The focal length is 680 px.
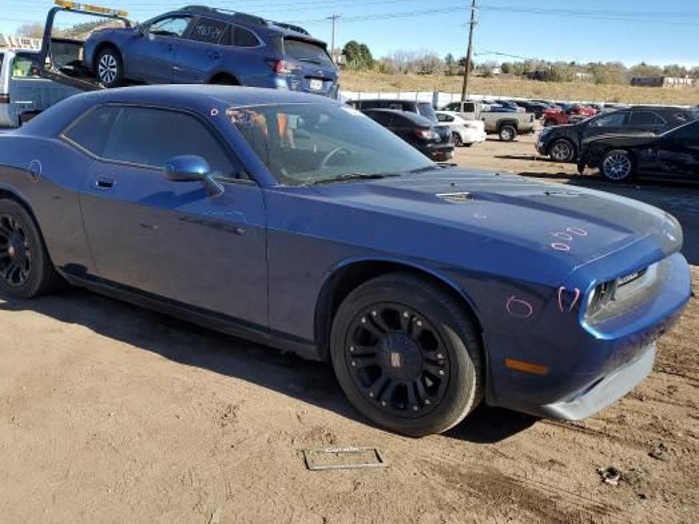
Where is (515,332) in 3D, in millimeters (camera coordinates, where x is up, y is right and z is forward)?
(-288, 680, 2794)

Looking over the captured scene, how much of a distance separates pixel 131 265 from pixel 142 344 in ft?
1.68

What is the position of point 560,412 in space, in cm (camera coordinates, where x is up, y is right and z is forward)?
(-64, 90, 289)

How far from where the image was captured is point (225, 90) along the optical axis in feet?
14.1

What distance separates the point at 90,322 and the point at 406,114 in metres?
13.5

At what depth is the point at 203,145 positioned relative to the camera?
3839 millimetres

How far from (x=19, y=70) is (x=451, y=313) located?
11.4 metres

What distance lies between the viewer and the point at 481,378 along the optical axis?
2.99 metres

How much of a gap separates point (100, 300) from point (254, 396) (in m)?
2.07

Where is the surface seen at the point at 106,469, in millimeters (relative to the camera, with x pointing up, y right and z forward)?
(-884, -1035, 2843)

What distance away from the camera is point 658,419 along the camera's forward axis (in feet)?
11.4

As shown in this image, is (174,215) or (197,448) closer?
(197,448)

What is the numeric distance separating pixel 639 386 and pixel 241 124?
2.67 meters

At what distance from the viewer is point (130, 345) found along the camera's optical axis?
4.19 metres

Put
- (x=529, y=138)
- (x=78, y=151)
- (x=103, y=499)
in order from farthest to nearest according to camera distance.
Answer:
1. (x=529, y=138)
2. (x=78, y=151)
3. (x=103, y=499)

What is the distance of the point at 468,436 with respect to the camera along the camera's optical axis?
3.24 m

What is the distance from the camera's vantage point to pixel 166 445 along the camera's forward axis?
10.0ft

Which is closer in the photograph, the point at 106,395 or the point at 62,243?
the point at 106,395

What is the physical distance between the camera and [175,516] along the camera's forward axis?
100 inches

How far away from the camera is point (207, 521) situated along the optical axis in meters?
2.53

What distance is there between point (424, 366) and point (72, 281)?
274cm

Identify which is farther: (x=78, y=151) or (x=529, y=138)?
(x=529, y=138)

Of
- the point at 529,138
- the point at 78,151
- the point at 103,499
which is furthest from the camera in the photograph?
the point at 529,138
